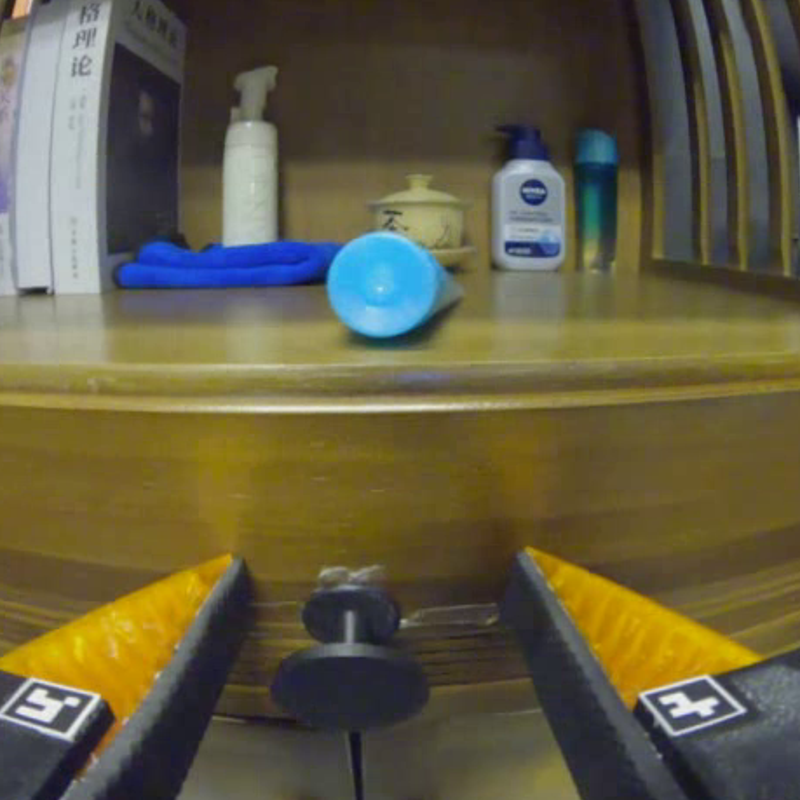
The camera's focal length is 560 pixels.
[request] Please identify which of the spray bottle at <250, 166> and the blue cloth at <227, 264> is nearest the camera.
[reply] blue cloth
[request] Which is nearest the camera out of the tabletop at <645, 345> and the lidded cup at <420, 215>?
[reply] tabletop
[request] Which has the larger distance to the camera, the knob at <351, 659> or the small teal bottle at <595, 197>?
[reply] small teal bottle
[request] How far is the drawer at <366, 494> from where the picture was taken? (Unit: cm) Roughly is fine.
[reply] 13
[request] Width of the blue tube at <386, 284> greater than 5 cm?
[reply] No.
